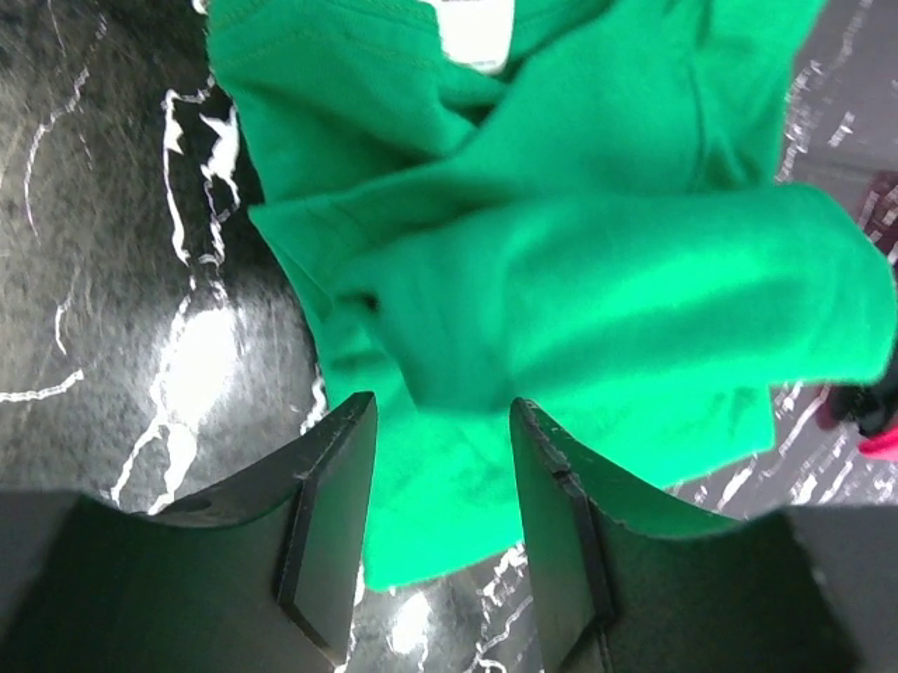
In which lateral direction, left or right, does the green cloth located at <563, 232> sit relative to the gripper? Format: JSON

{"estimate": "right"}

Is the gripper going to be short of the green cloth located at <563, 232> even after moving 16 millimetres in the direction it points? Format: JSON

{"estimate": true}

